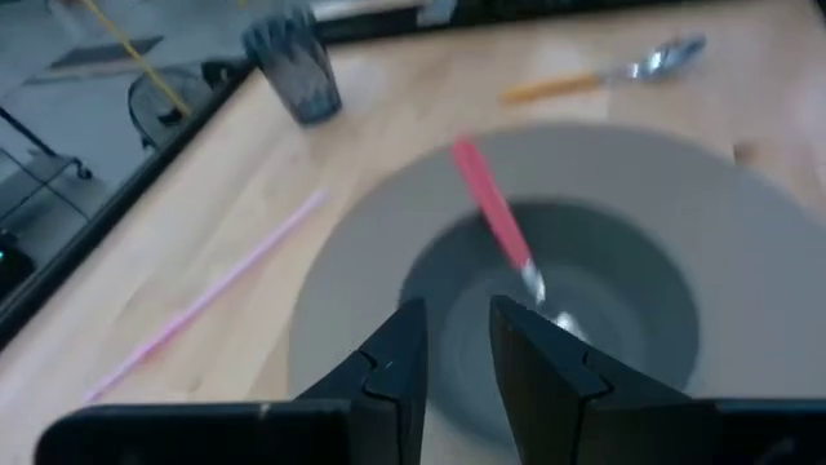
[request] Would you say the handle at 586,82 is left or right of the gripper?
[reply] right
[request] Given the gripper's current pointing direction, how far ahead of the fingertips is the handle at 586,82? Answer in inches. No need to be exact. Just the number.
[reply] 14
[request] What horizontal-and-vertical displacement aligns the gripper with the pink straw at 176,324? Answer in inches. No need to be exact. Just the number. Use signs: + is right and up.
[reply] -9, -6
